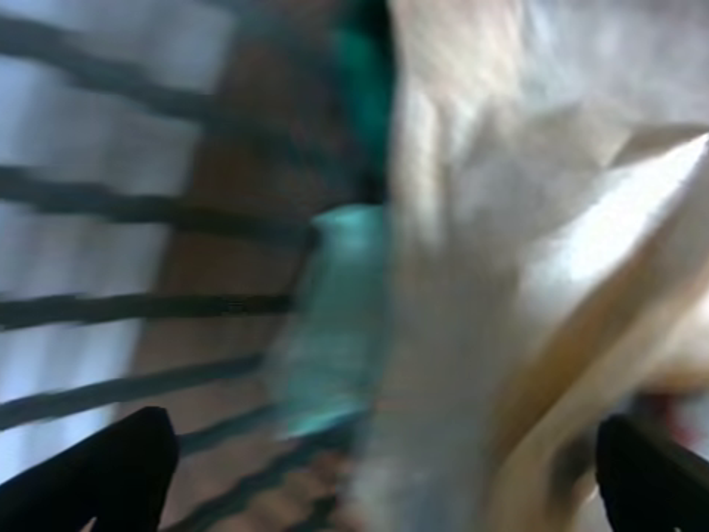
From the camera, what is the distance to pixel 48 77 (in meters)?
0.126

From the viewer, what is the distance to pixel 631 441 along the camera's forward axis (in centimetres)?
7.8

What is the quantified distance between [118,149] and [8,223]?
0.115 ft

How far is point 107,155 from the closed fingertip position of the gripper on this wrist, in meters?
0.112

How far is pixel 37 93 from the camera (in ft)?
0.412

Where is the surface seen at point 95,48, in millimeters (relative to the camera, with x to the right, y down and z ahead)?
(-69, -58, 132)

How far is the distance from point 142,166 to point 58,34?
41 millimetres

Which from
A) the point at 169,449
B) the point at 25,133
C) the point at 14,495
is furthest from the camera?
the point at 25,133

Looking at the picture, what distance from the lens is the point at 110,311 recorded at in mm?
164

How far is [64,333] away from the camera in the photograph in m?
0.155

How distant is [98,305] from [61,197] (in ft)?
0.128

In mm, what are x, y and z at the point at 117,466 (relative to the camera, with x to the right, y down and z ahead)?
(-39, 33, 81)

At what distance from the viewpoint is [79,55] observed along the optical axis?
0.424ft

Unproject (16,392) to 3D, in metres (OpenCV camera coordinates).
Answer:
(-0.103, 0.039, 0.152)

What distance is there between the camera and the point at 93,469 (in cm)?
7.5

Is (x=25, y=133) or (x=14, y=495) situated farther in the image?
(x=25, y=133)

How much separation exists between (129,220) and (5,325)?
4.4 cm

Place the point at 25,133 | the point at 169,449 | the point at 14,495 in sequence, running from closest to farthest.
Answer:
the point at 14,495, the point at 169,449, the point at 25,133

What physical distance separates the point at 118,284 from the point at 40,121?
2.20 inches

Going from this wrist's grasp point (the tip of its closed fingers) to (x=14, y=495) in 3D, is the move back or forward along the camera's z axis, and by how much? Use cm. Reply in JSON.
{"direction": "back", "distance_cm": 3.1}

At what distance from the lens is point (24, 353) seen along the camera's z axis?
14.9 centimetres

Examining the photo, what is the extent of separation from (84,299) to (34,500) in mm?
103

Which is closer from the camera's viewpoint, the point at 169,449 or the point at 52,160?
the point at 169,449

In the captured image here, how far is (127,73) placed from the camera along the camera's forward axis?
0.460ft

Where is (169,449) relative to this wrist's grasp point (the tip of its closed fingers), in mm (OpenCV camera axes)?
(-43, 4, 4)
